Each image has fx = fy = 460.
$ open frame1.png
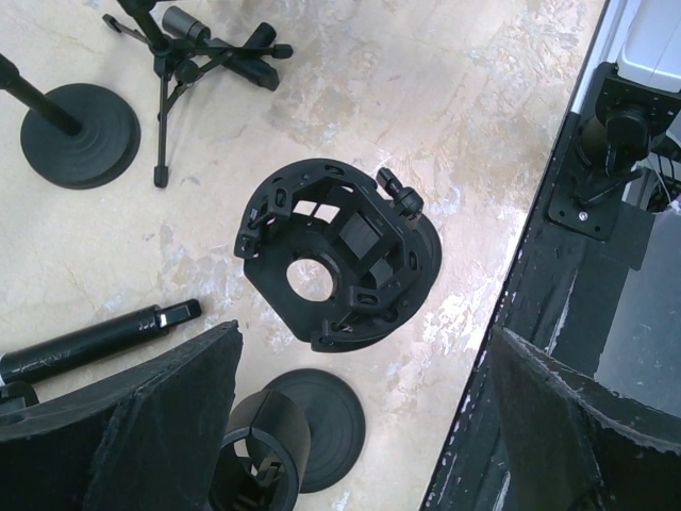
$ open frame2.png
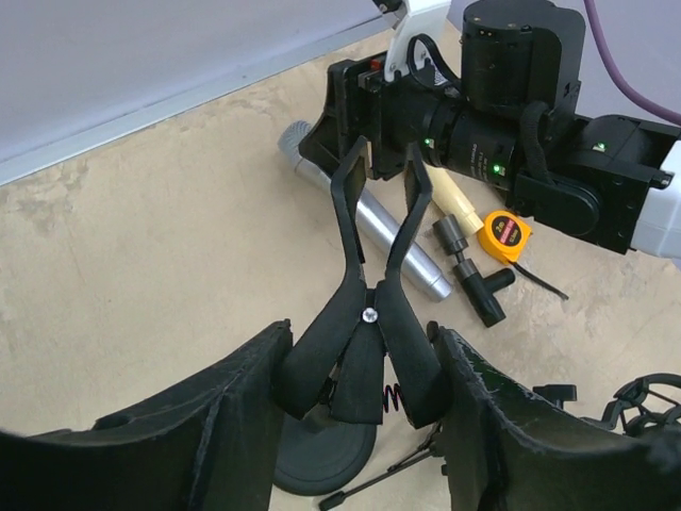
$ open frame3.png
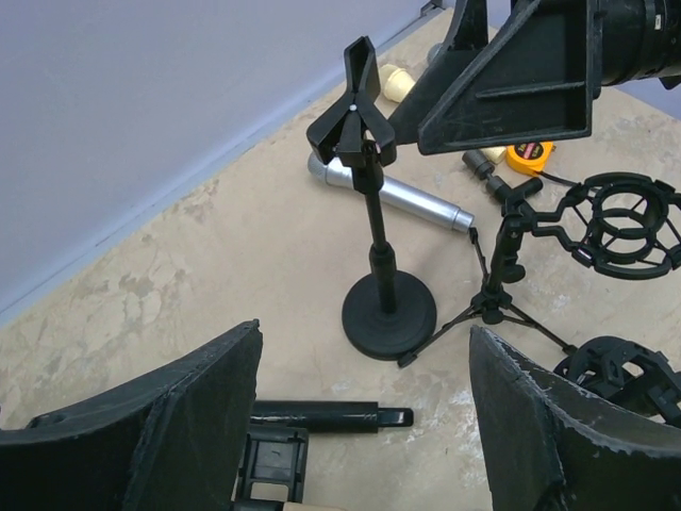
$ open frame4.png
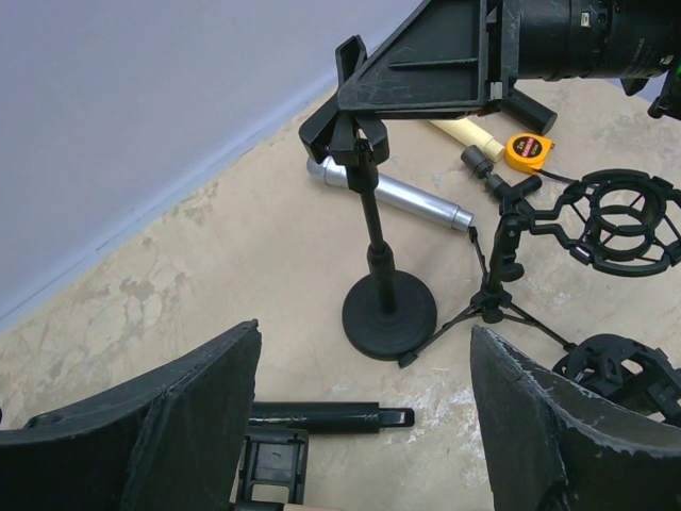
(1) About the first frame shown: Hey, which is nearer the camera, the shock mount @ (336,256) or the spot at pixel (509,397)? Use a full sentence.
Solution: The shock mount @ (336,256) and the spot at pixel (509,397) differ in depth, and the closer of them is the spot at pixel (509,397).
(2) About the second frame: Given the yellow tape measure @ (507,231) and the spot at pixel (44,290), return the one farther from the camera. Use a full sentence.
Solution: Between the yellow tape measure @ (507,231) and the spot at pixel (44,290), the object deeper in the scene is the yellow tape measure @ (507,231).
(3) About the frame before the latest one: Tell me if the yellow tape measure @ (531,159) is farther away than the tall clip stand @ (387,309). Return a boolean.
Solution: True
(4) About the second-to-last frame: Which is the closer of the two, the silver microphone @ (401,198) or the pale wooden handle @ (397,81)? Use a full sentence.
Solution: Weighing the silver microphone @ (401,198) against the pale wooden handle @ (397,81) for camera distance, the nearer is the silver microphone.
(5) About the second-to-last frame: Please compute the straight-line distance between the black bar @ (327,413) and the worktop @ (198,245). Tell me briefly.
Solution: Straight-line distance, the black bar @ (327,413) to the worktop @ (198,245): 29.2 centimeters.
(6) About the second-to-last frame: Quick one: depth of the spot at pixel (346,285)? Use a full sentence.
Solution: In camera coordinates, the spot at pixel (346,285) has a depth of 56.2 centimeters.
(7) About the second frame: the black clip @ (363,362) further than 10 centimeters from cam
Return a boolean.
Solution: True
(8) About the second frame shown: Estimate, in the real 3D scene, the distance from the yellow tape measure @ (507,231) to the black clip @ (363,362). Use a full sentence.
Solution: The straight-line distance between the yellow tape measure @ (507,231) and the black clip @ (363,362) is 44.2 centimeters.
